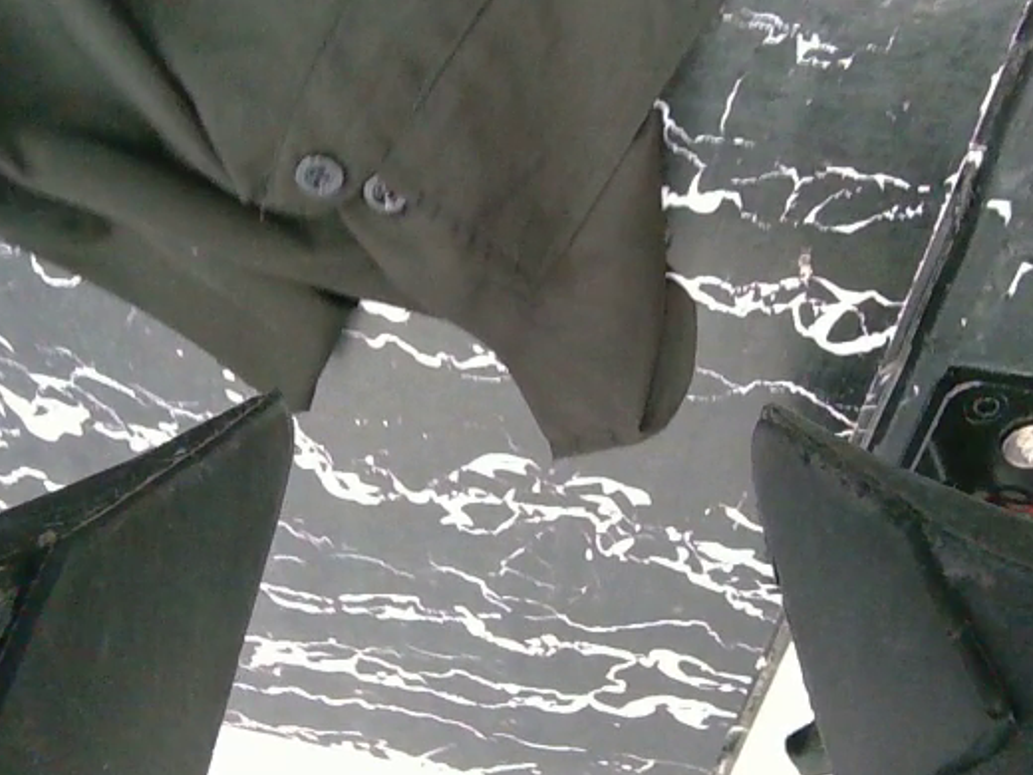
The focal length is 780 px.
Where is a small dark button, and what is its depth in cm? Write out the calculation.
Pixel: (322, 179)
Edges: (295, 176), (344, 176)
Size in the image = 344 - 295 = 49 px
Actual size ~ 1.3 cm
Depth = focal length * actual size / size in the image = 780 * 1.3 / 49 = 20.7 cm
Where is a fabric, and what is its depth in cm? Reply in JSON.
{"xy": [269, 80], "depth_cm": 19.6}
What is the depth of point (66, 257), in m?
0.271
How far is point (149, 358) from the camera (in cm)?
33.5
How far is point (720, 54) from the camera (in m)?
0.229
